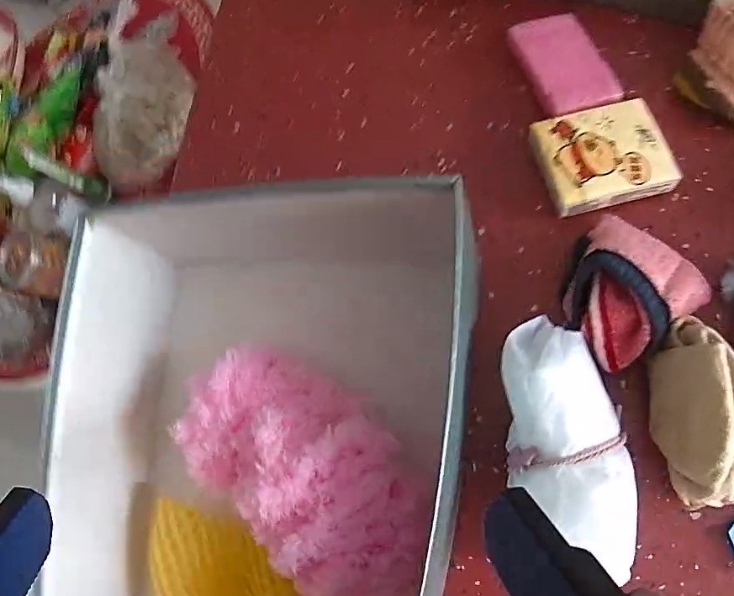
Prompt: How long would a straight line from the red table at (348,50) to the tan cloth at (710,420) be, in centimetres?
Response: 30.3 cm

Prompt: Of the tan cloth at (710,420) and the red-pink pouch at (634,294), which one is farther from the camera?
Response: The red-pink pouch

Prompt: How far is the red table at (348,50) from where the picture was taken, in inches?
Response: 12.8 in

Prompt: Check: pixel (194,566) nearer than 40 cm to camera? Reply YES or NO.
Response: YES

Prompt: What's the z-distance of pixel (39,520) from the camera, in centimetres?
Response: 8.6 cm

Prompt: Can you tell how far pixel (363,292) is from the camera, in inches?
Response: 11.1 in

